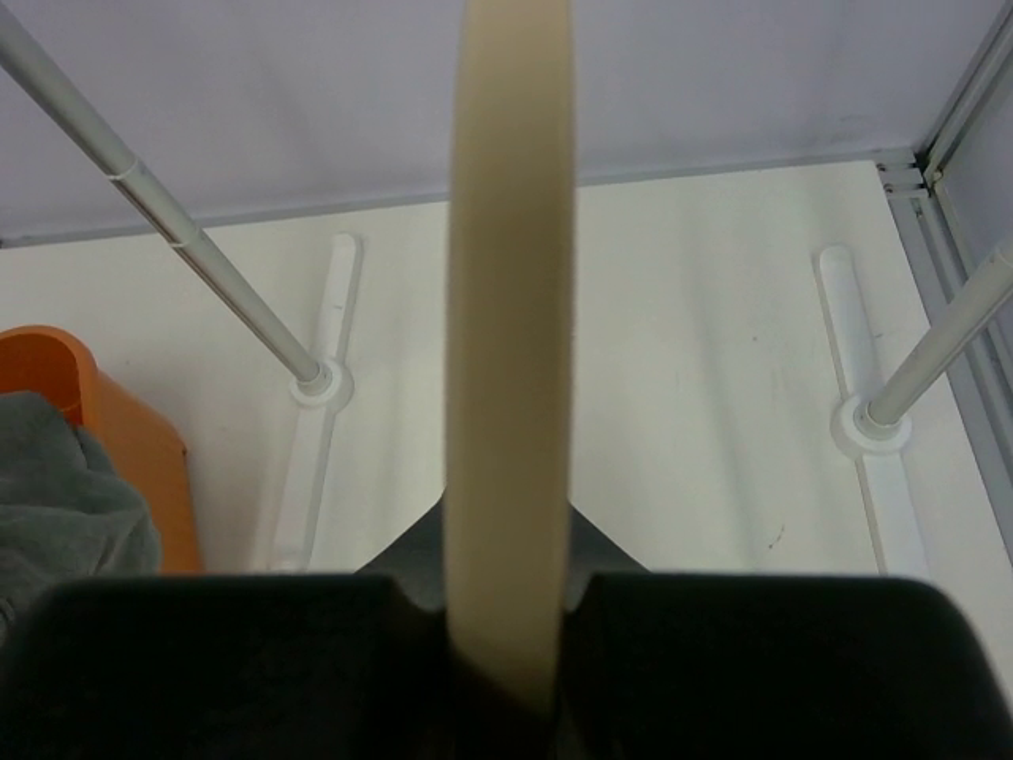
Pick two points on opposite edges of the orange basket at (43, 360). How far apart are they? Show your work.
Physical size ≈ 22.5 cm
Opposite edges: (15, 330), (196, 530)
Size in the image = √((196 − 15)² + (530 − 330)²) = 270 px
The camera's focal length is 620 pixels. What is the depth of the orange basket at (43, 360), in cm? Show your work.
Distance from the camera = focal length × physical size ÷ size in the image = 620 × 22.5 ÷ 270 = 51.7 cm
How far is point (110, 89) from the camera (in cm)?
61.7
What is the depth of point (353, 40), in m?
0.573
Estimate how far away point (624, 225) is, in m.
0.678
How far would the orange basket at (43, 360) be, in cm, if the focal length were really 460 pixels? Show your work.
Distance from the camera = focal length × physical size ÷ size in the image = 460 × 22.5 ÷ 270 = 38.3 cm
